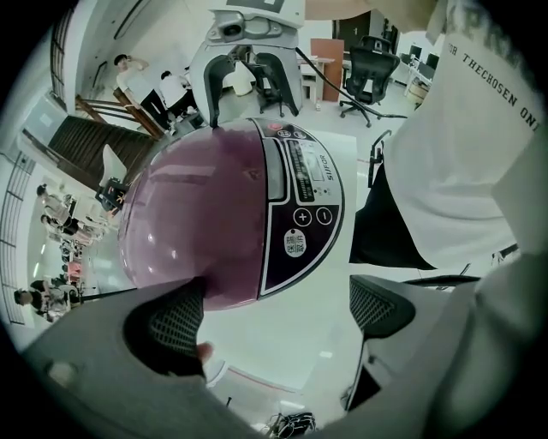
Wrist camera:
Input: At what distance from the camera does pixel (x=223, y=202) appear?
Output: About 11.2 centimeters.
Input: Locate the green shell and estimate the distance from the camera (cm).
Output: I can't find the green shell in this picture.
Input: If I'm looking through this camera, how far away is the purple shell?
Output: About 9.8 centimeters.
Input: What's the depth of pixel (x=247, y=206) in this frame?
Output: About 10.3 centimeters.
